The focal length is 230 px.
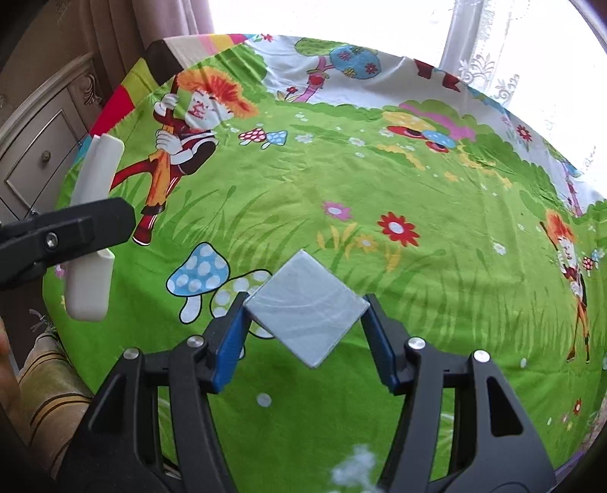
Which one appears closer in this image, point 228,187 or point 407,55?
point 228,187

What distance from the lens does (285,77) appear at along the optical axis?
1.117 feet

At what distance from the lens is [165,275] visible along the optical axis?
16.6cm

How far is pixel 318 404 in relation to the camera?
0.404 ft

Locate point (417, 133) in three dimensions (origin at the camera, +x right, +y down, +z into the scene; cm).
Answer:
(16.0, -14.8, 28.9)

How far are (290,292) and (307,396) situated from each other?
0.085 meters

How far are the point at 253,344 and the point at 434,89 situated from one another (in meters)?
0.482

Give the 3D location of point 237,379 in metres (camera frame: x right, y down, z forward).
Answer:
(-0.046, 0.096, 0.129)

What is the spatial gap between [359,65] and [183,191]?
37.6 centimetres

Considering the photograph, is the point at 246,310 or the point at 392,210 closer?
the point at 246,310

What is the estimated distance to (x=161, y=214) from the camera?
19.9 cm

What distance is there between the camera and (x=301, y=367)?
0.448 ft

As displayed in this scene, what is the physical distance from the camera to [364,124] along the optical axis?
288 mm

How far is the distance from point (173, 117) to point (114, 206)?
0.764 feet

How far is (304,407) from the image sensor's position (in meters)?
0.122

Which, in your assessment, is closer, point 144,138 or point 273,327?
point 273,327

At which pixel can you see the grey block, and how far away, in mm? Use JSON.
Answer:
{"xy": [305, 309], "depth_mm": 95}

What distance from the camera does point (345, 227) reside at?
196 mm
